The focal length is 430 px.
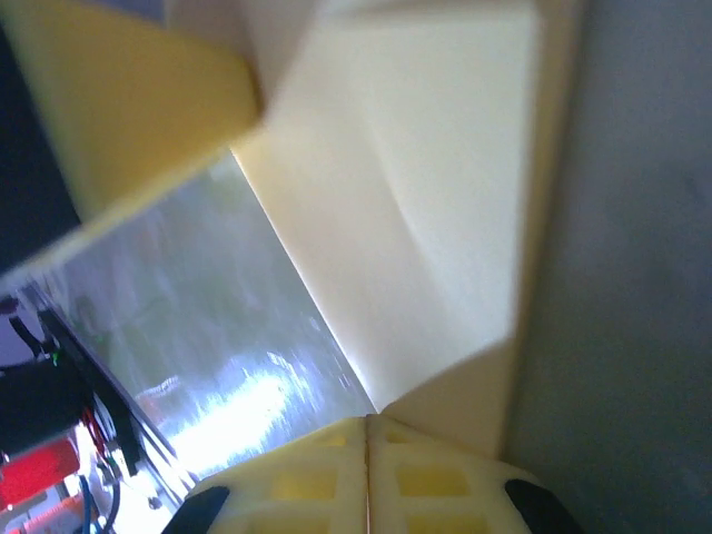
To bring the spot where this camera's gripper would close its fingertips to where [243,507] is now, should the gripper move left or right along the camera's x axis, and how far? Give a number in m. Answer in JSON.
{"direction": "left", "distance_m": 0.018}

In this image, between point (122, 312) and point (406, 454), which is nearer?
point (406, 454)

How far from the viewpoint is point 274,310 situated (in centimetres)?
11.1

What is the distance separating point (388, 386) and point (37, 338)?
448 millimetres

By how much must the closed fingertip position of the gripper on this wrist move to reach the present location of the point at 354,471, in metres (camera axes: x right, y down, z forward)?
(-0.002, -0.005, -0.025)

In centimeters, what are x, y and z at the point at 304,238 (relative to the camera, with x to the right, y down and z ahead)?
(-1.2, -0.6, 9.3)

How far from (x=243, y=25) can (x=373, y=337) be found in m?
0.067

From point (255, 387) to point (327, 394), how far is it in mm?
38

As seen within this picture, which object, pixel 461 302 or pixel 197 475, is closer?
pixel 461 302

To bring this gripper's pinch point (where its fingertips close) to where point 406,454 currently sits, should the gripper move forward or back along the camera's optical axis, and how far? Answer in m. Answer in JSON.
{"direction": "back", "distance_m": 0.021}

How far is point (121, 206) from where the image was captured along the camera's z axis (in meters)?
0.073

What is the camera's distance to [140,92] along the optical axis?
0.071m

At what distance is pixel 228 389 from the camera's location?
14.9 cm

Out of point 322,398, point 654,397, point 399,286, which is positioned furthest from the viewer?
point 322,398

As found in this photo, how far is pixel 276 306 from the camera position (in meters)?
0.110

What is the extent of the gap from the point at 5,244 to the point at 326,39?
0.061 m

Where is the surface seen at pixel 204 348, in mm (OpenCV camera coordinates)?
(-55, 29, 154)

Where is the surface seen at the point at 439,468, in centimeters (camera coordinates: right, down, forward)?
(1.3, 3.3, 7.1)

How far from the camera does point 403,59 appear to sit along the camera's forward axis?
0.062m

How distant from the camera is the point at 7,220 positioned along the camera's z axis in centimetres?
6.7

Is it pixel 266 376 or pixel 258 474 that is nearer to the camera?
pixel 258 474

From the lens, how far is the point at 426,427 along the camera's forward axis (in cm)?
8.4

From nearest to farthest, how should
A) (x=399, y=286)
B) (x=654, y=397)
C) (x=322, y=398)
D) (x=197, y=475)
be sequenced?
1. (x=654, y=397)
2. (x=399, y=286)
3. (x=322, y=398)
4. (x=197, y=475)

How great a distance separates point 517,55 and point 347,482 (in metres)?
0.063

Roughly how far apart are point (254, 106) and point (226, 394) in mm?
104

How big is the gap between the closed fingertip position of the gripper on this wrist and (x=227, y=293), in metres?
0.061

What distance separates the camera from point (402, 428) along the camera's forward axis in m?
0.083
